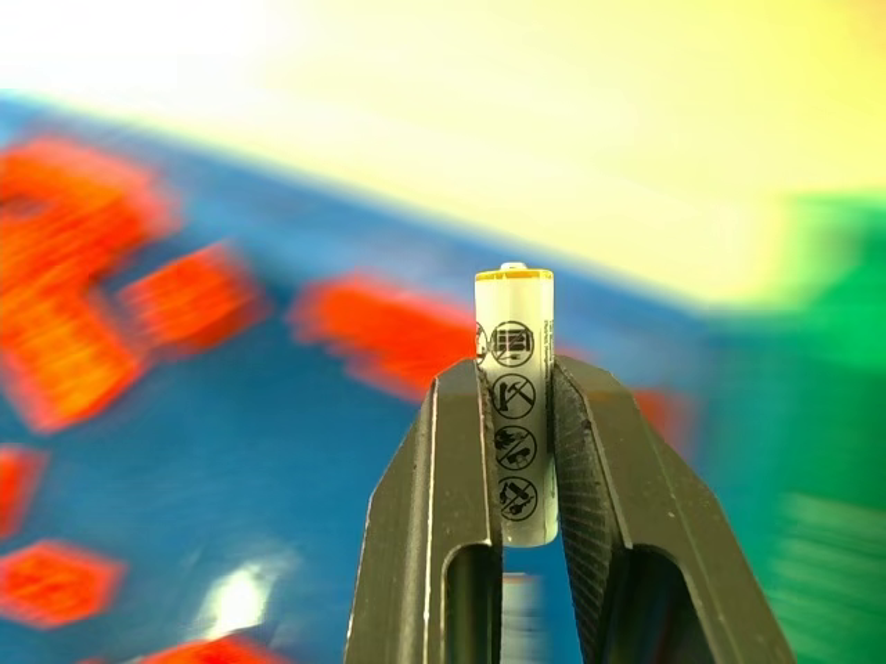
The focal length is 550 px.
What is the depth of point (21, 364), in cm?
21.1
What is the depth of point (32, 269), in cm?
22.5
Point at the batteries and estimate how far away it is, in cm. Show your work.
Pixel: (514, 306)
Opposite edges: (514, 262), (518, 547)
Span in pixels = √((518 − 514)² + (547 − 262)²) = 285 px
True span ≈ 5.0 cm
Depth = focal length × true span ÷ span in pixels = 550 × 5.0 ÷ 285 = 9.6 cm
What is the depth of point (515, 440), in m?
0.092
